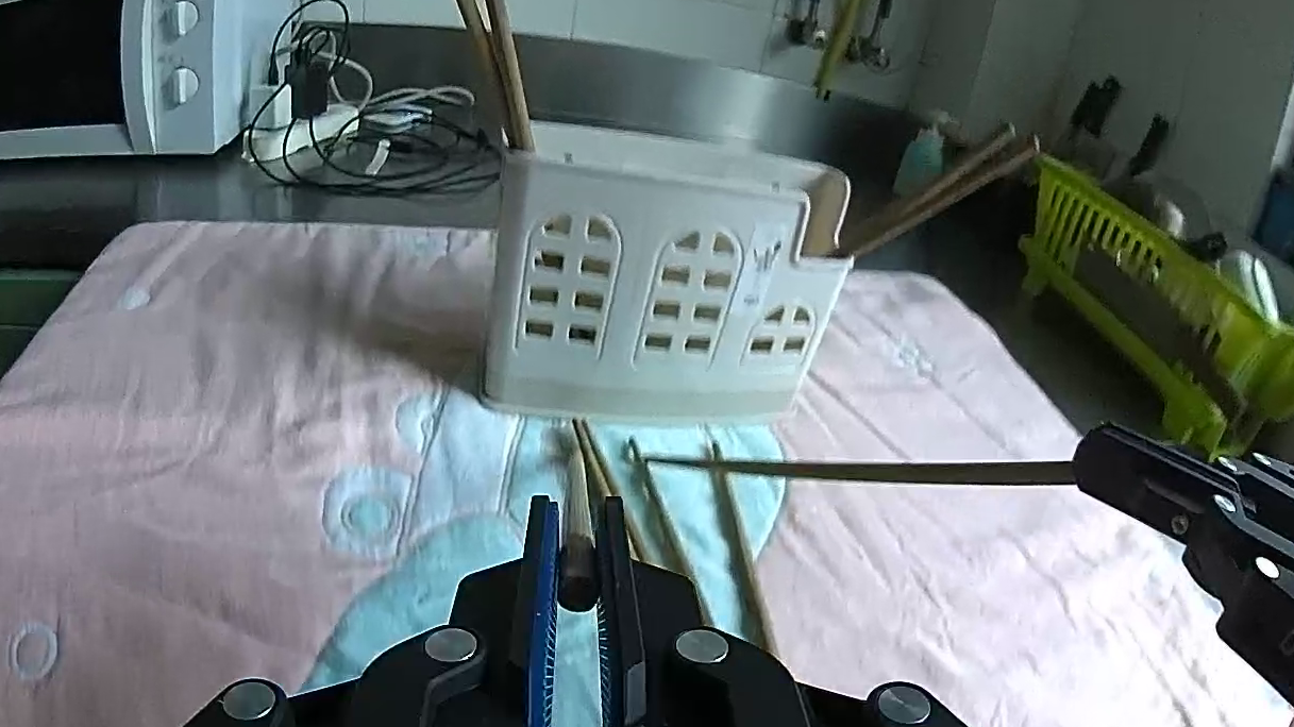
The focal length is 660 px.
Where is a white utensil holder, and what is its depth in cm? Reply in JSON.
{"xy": [666, 280], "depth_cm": 32.1}
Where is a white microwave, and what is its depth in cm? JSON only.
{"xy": [116, 53], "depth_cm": 53.0}
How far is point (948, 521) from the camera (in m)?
0.33
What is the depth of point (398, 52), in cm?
91.2
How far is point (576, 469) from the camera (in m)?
0.32
